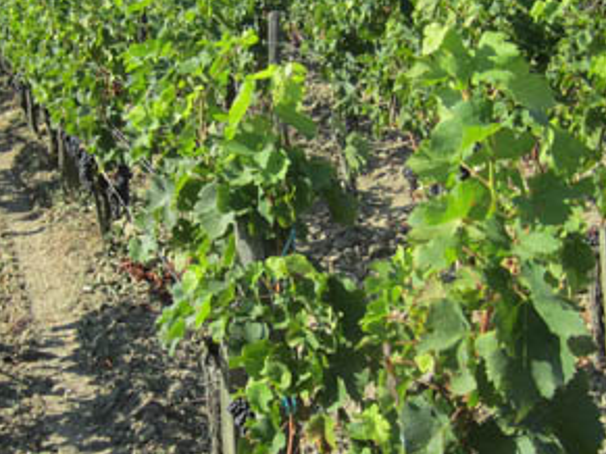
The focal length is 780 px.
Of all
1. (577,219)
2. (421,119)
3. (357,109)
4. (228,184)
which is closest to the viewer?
(577,219)

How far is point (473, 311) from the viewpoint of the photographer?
5.89ft

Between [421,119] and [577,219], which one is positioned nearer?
[577,219]

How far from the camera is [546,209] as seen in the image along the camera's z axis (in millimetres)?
1630

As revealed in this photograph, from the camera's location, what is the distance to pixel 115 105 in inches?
240

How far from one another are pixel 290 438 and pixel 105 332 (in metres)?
3.33

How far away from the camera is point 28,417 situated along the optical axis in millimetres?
4778

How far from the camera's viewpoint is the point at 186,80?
4011 mm

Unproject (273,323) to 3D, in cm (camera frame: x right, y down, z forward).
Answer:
(-10, 32, 255)

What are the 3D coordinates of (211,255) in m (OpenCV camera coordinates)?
(-0.37, 0.11, 3.15)

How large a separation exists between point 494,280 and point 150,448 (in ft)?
10.7

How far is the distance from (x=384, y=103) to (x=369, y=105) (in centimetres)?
34

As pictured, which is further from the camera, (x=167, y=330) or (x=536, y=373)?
(x=167, y=330)

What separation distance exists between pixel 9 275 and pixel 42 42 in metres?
2.32

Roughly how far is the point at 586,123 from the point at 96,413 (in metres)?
3.36

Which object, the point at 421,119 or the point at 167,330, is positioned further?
the point at 421,119

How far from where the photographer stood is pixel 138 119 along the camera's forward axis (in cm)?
405

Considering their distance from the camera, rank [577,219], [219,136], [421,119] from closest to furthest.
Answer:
[577,219], [219,136], [421,119]

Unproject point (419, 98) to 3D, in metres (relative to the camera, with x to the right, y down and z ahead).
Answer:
(0.77, -0.85, 5.34)

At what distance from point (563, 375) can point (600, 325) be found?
12.3ft

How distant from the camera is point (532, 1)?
590 centimetres

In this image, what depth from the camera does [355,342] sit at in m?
2.57

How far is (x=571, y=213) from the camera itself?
165 cm
